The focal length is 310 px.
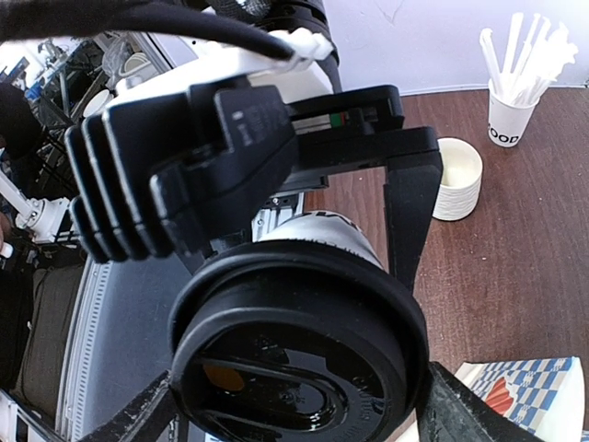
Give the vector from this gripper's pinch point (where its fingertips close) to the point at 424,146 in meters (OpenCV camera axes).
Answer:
(0.040, -0.079, 0.005)

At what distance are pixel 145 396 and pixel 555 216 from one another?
21.61 inches

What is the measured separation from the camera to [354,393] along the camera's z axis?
0.248ft

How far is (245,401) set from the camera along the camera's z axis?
0.286 ft

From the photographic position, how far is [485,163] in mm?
465

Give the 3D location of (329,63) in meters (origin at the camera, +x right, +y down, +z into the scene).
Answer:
(0.013, -0.065, 0.120)

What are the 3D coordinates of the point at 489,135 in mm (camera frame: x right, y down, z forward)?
(347, -152, 485)

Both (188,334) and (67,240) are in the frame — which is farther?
(67,240)

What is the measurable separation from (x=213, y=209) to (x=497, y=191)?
20.47 inches

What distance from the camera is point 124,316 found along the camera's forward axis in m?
0.553

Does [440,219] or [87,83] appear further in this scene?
[87,83]

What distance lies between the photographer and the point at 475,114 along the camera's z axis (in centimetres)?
51.6

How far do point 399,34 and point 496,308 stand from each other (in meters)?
0.525

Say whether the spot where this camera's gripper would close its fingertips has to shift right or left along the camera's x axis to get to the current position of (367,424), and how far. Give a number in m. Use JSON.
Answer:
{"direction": "right", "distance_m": 0.019}

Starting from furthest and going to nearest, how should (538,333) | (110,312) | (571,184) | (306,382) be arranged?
(110,312), (571,184), (538,333), (306,382)

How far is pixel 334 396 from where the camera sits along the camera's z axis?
7.6 centimetres

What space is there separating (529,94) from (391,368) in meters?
0.457

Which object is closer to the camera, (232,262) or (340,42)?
(232,262)

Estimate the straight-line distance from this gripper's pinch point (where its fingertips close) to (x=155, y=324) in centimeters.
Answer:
52.7

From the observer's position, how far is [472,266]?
0.400 meters

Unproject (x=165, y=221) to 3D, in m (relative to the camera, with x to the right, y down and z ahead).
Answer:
(-0.017, 0.000, 0.037)

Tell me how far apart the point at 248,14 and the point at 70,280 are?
86.1cm

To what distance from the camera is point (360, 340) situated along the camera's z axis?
0.068 metres

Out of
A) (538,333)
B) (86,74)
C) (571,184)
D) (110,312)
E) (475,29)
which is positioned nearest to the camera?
(538,333)

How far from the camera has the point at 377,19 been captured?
50.8 cm

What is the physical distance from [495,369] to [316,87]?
28.0 centimetres

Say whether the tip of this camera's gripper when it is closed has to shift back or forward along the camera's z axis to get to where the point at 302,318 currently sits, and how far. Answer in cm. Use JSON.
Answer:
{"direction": "back", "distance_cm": 2.3}
